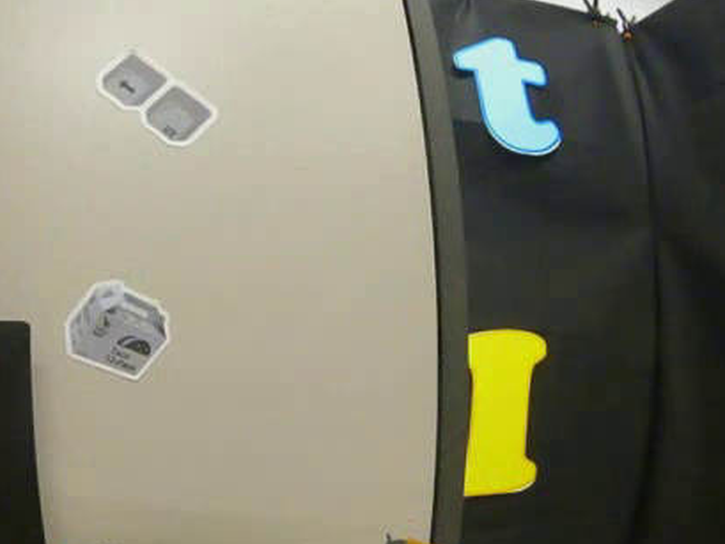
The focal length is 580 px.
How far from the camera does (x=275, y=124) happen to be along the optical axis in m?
0.285

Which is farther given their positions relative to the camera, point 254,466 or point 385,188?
point 385,188

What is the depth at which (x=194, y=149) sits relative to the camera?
0.886ft

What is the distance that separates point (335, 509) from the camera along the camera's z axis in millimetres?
269

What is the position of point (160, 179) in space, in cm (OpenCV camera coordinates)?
(-9.8, -5.3, 26.3)

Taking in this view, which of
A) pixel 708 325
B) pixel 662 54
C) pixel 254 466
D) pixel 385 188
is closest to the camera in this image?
pixel 254 466

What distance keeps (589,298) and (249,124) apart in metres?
0.782

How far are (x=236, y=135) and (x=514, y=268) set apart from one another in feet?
2.297

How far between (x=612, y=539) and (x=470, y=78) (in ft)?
3.152

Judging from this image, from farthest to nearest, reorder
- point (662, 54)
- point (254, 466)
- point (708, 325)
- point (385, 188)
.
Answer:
point (662, 54) > point (708, 325) > point (385, 188) > point (254, 466)

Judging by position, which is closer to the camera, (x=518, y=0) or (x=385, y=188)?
(x=385, y=188)

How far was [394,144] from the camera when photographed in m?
0.303

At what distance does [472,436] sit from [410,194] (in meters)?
0.649

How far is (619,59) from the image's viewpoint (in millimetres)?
1021

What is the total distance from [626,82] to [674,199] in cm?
29.5

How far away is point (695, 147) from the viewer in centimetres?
88.9

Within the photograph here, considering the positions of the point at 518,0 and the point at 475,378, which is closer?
the point at 475,378

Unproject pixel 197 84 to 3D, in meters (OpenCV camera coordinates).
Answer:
(-0.083, -0.114, 0.275)

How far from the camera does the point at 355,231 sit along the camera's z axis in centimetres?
28.9

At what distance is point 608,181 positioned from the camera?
37.54 inches

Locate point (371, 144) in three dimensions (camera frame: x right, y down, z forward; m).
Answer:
(0.007, -0.078, 0.299)

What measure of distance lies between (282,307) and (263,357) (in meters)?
0.029

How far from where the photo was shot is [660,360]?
0.899 metres
